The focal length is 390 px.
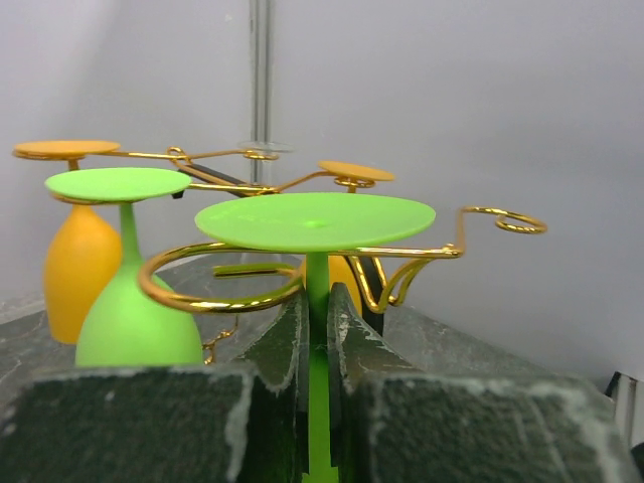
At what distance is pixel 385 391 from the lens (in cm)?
3.9

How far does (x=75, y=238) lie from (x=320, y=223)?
0.983ft

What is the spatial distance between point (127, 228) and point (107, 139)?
0.46 meters

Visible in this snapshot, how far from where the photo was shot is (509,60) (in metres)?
0.54

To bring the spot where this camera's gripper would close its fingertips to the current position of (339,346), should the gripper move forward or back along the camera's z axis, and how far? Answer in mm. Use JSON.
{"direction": "back", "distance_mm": 64}

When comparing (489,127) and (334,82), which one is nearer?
(489,127)

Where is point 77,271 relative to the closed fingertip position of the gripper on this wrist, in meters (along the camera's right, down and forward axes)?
(-0.213, 0.007, 0.185)

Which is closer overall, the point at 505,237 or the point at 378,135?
the point at 505,237

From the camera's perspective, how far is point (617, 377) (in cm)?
54.9

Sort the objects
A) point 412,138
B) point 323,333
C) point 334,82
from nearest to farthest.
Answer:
1. point 323,333
2. point 412,138
3. point 334,82

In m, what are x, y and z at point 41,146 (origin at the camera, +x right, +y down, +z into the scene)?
(-0.236, -0.078, 0.320)

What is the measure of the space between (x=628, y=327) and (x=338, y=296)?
58.6 centimetres

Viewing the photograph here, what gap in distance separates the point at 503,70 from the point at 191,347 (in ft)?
1.75

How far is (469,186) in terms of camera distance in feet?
2.02

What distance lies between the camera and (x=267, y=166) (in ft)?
2.87

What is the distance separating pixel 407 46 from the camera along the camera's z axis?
0.62 metres

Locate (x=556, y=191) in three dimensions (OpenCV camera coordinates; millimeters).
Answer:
(318, -68, 542)

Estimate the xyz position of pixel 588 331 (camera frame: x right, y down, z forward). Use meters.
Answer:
(0.379, 0.132, 0.566)

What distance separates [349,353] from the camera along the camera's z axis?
3.29 inches

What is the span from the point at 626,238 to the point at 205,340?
584 mm

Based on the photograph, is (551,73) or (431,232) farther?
(431,232)

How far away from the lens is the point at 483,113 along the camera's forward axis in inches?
22.59

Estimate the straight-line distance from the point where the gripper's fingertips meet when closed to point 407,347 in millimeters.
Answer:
465

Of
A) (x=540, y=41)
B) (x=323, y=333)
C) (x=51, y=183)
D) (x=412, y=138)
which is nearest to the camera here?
(x=323, y=333)

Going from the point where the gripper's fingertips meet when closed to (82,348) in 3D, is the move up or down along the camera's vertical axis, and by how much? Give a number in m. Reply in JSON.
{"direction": "down", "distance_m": 0.047}

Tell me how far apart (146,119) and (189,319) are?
49.6 centimetres

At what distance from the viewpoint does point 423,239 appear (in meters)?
0.69
